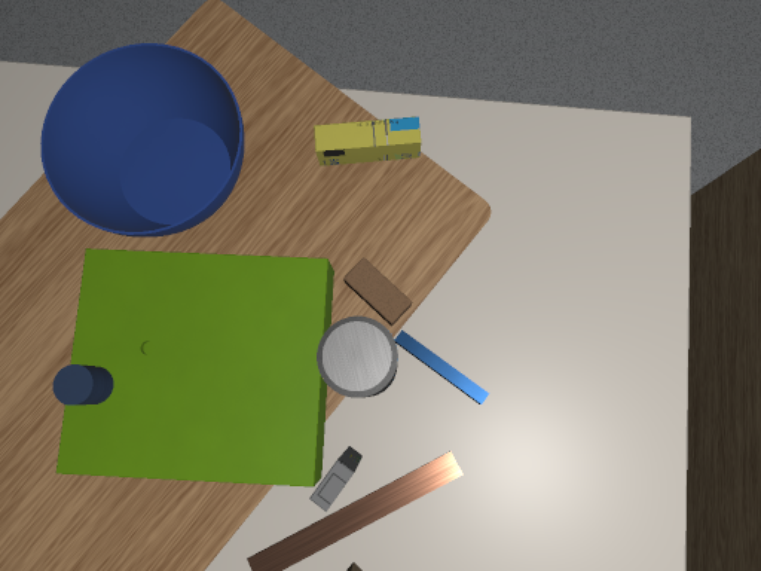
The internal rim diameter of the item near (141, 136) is 15.4 cm.
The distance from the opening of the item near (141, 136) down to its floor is 7.5 cm.
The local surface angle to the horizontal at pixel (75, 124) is 73°.
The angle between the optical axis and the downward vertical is 10°.
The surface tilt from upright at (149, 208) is 89°.
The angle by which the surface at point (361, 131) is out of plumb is 90°.
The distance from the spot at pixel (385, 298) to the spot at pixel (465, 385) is 9.8 cm.
